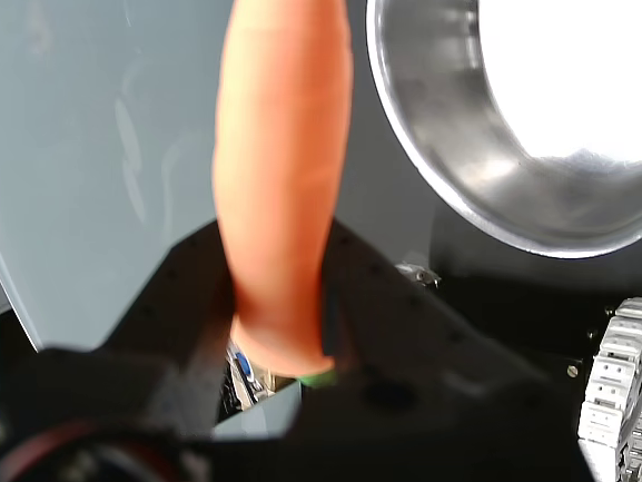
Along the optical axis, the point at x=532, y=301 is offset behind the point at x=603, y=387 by 0.149 metres.
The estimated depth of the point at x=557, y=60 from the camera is 0.273 metres.
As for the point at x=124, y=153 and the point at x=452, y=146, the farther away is the point at x=124, y=153.
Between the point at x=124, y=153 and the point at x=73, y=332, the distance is 0.209 metres.
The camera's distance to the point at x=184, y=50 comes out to 0.428 metres.
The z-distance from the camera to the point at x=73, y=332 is 0.471 metres.
